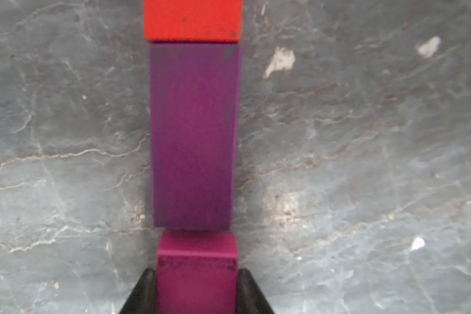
What depth does the camera see the long purple block at <194, 70> at? Reply in plain English. -> In this image, the depth of the long purple block at <194, 70> is roughly 7.4 cm.
For a straight-on approach to the long purple block at <194, 70>, what lateral and vertical repositioning does the gripper need first? Reply in plain English. -> To center the long purple block at <194, 70> on the tool axis, the gripper moves 0.3 cm to the left and 7.3 cm up.
how far left-right is the magenta block at <196, 270> relative to the hand
Reply in plain English. -> The left/right displacement of the magenta block at <196, 270> relative to the tool tip is 0.2 cm to the left.
